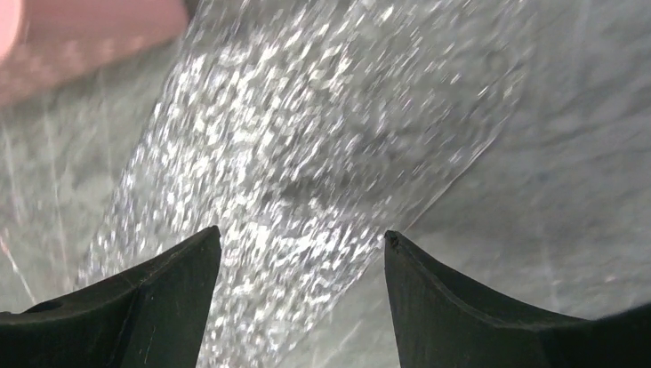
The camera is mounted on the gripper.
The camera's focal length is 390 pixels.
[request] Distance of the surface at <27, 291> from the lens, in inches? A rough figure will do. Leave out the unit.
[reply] 9
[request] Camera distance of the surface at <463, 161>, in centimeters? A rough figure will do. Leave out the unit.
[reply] 15
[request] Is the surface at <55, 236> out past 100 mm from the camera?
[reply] yes
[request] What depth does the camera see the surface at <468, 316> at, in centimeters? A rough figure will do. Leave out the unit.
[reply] 7
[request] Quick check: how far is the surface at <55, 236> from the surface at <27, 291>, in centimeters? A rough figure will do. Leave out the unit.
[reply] 6
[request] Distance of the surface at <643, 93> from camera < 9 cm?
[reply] no
